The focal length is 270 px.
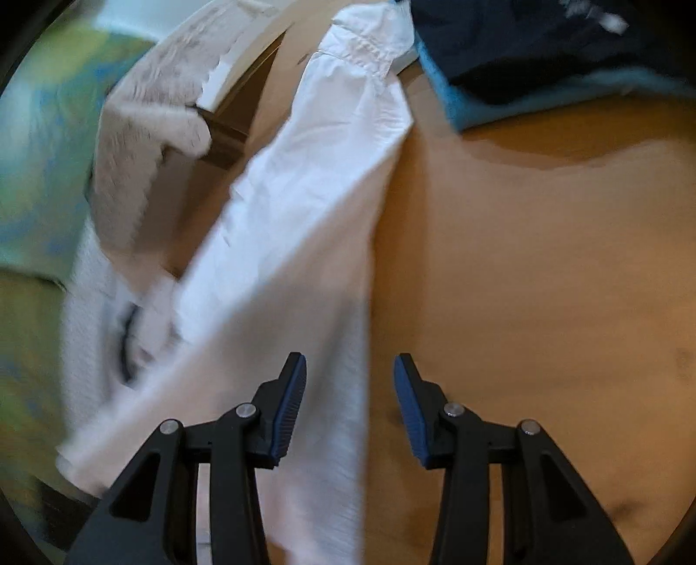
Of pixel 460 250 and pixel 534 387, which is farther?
pixel 460 250

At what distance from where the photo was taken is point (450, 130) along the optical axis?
128mm

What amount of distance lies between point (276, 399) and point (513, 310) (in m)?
0.100

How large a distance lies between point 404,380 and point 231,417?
0.210ft

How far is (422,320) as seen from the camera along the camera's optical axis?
127 millimetres

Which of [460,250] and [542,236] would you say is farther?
[460,250]

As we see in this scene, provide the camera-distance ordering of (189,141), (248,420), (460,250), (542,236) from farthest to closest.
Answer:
(189,141)
(460,250)
(542,236)
(248,420)

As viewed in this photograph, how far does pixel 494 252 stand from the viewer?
10.6cm

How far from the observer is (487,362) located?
0.101 meters

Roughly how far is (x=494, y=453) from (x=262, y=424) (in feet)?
0.237

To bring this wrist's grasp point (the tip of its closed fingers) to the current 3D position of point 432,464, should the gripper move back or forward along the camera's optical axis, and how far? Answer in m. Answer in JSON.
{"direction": "back", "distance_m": 0.067}

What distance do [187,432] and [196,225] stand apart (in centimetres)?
51.4

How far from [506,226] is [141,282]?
109.7 centimetres

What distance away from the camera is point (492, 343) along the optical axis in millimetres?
101

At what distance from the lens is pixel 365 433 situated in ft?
0.454

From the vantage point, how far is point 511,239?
101mm

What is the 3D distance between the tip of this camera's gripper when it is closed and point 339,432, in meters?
0.052

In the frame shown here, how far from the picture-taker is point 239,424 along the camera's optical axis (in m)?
0.067

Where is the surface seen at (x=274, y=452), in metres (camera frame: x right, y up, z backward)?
(-0.021, -0.046, -0.063)

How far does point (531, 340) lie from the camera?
90mm

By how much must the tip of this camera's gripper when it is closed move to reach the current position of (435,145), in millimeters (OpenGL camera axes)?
(49, 120, -4)

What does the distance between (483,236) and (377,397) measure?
0.100 metres

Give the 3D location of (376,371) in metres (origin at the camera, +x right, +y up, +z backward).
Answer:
(0.015, -0.046, -0.141)

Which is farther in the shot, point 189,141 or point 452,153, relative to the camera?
point 189,141

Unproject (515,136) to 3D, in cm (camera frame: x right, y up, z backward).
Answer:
(8.7, 7.9, -10.2)

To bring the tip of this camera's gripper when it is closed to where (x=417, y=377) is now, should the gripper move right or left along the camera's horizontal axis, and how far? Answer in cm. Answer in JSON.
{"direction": "right", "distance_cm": 2.5}

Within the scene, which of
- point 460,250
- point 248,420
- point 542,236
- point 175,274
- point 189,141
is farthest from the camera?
point 175,274
